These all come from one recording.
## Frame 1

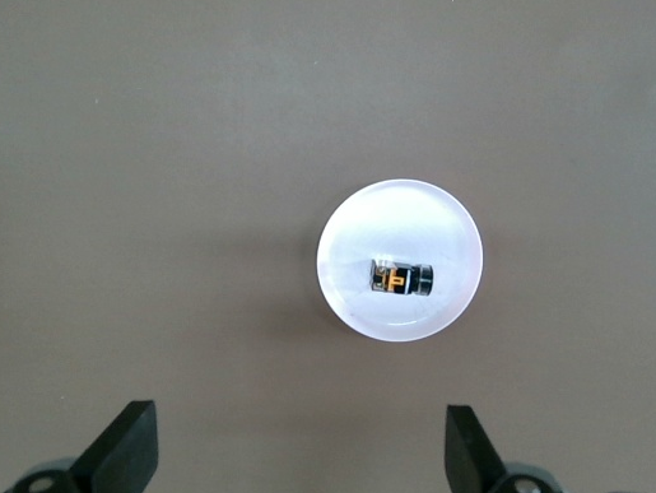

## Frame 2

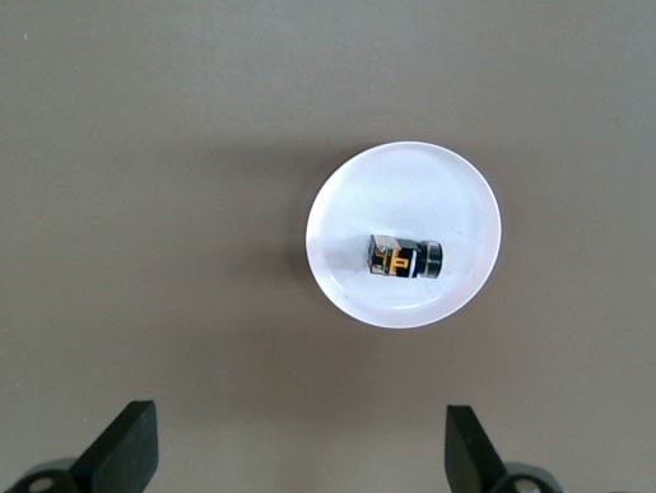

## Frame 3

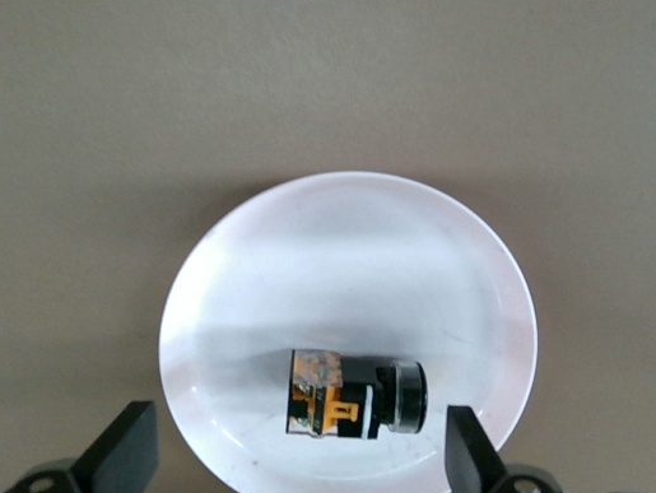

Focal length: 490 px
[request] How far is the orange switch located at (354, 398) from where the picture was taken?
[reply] 22.9 centimeters
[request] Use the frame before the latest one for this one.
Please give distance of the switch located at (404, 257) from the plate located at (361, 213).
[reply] 6.1 centimeters
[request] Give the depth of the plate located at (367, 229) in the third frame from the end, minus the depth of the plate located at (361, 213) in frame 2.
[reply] 8.6 centimeters
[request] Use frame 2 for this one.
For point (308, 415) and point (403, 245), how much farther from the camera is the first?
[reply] 8.6 centimeters
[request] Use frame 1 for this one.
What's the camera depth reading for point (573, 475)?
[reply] 61.7 centimeters
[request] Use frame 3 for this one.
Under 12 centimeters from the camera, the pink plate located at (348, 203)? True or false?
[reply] false
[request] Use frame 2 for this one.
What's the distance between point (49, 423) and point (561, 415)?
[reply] 57.1 centimeters
